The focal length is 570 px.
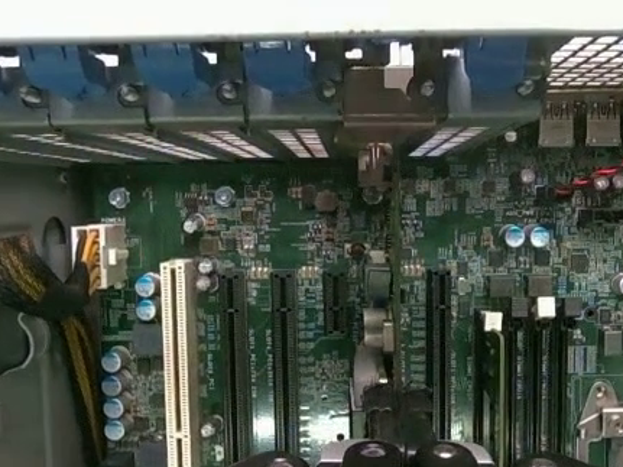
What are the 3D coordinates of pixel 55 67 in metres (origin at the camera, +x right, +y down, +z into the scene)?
(-0.047, -0.031, 0.109)

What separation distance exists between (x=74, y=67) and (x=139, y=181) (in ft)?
0.41

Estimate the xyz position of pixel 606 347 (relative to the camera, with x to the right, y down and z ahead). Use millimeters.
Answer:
(117, 46, 216)

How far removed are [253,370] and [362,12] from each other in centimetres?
17.9

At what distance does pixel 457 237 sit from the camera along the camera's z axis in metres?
0.22

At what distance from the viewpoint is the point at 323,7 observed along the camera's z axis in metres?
0.08

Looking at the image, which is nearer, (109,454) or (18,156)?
(18,156)

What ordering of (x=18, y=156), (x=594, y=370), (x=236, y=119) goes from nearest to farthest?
(x=236, y=119), (x=18, y=156), (x=594, y=370)

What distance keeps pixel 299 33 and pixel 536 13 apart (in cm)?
3.2

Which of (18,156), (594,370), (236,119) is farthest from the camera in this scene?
(594,370)

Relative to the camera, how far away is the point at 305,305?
0.23 metres

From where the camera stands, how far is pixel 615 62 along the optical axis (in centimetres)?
14.2

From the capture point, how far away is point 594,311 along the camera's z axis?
220 millimetres

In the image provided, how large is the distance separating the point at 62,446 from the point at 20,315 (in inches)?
2.50

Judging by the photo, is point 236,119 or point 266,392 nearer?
point 236,119

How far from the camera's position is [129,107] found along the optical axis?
0.395 ft

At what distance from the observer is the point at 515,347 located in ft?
0.72

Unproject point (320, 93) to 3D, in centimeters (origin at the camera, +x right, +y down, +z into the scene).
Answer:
(0.2, -2.8, 11.5)

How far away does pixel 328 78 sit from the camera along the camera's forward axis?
0.380ft

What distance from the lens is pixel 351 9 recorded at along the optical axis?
0.08 meters

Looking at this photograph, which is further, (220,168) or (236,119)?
(220,168)

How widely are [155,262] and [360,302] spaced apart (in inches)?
3.27

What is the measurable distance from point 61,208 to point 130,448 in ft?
0.33
